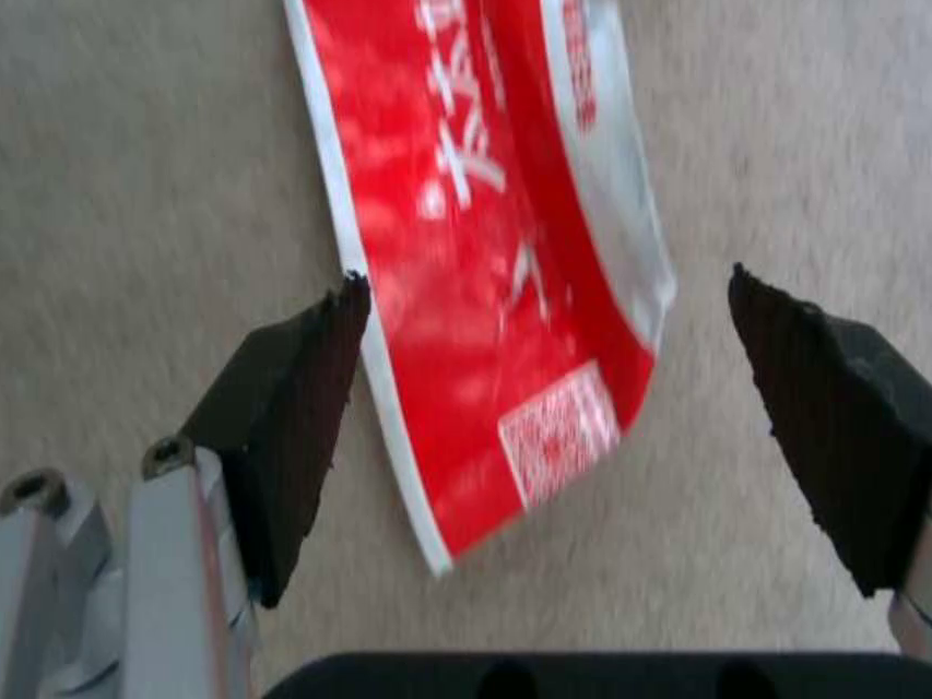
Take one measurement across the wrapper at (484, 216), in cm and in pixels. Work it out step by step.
Real size ≈ 9.6 cm
Endpoints: (338, 248), (647, 181)
Size in pixels = sqrt((647 - 338)^2 + (248 - 181)^2) = 316 px
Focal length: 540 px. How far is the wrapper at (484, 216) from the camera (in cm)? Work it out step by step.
Depth = focal length * real size / size in pixels = 540 * 9.6 / 316 = 16.4 cm
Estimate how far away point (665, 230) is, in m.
0.253
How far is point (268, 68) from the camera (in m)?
0.176
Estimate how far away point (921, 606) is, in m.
0.079
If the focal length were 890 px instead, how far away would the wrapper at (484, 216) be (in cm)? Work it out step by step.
Depth = focal length * real size / size in pixels = 890 * 9.6 / 316 = 27.0 cm
